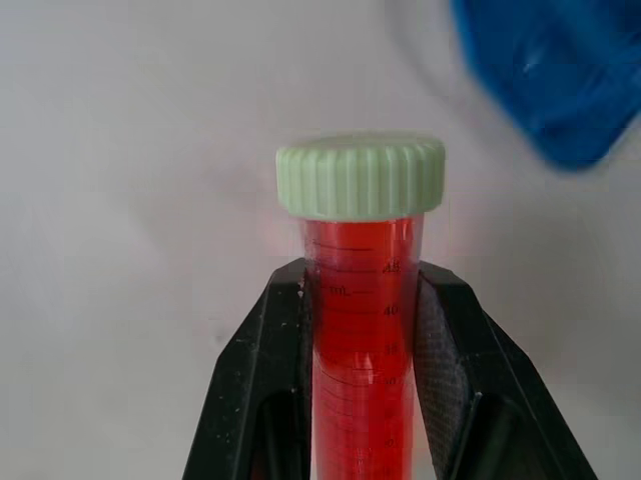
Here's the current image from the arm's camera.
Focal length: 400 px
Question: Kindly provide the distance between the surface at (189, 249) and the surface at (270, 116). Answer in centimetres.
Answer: Close to 4.9 cm.

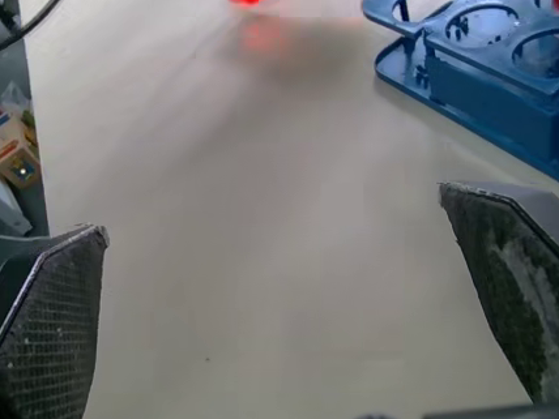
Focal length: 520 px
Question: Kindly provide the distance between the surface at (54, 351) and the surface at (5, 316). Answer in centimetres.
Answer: Close to 1.1 cm.

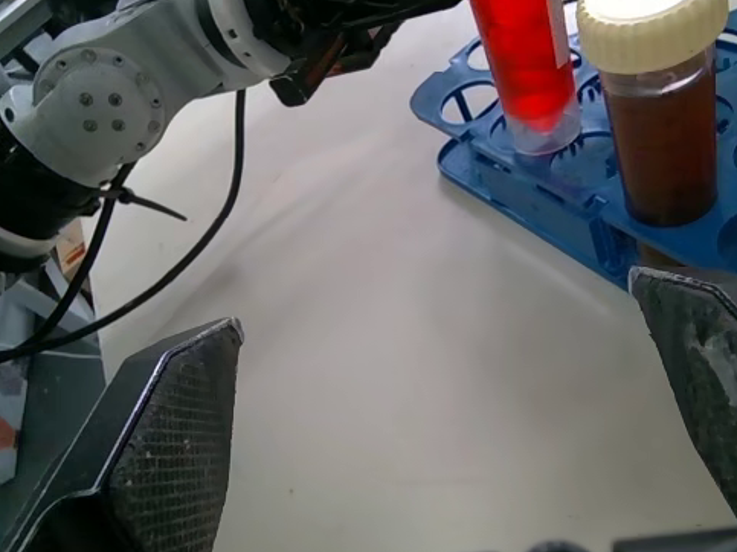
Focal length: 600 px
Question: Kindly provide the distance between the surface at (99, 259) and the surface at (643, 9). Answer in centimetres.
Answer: Close to 36.1 cm.

